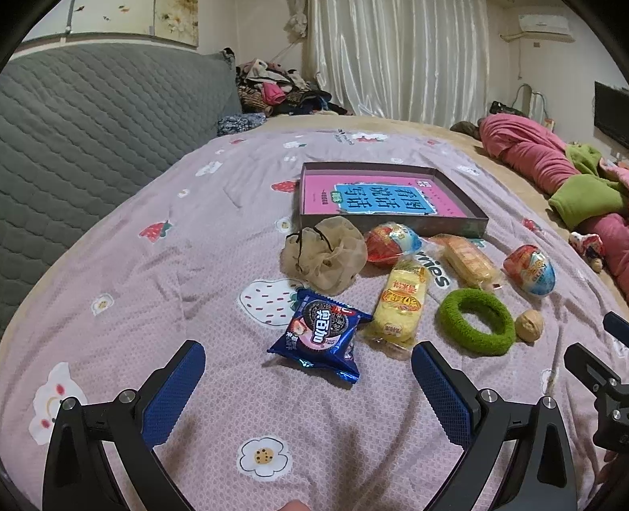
Q1. Not the pixel distance, the real one: how far is the blue Oreo pack at 320,331 from the spot at pixel 187,454 in centimetres? A rough figure will do.
A1. Approx. 14 cm.

Q2. Not the pixel distance, the real one: how far is the orange cracker pack at 470,259 from the lilac patterned sheet at 194,245 in centimetres? A rough figure will do.
A2. Approx. 35 cm.

Q3. Not the pixel distance, the real one: how far is the dark shallow box at 454,227 from the beige scrunchie at 326,253 in centimetres? A rough figure will do.
A3. Approx. 22 cm.

Q4. Not the pixel distance, the real one: how far is the spot at pixel 150,377 from the yellow cake pack at 400,303 in centimetres? A rough figure will do.
A4. Approx. 19 cm.

Q5. Not the pixel distance, the real one: how far is the spot at pixel 266,456 from the spot at pixel 366,252 in centimetres? A rough figure will do.
A5. Approx. 21 cm.

Q6. Not the pixel distance, the real one: how far is the spot at pixel 273,128 from the spot at pixel 309,292 in centimetres? A rough figure will do.
A6. Approx. 112 cm.

Q7. So how far away from us is the dark shallow box at 454,227 in this picture in centimetres? A rough figure will do.
A7. Approx. 33 cm.

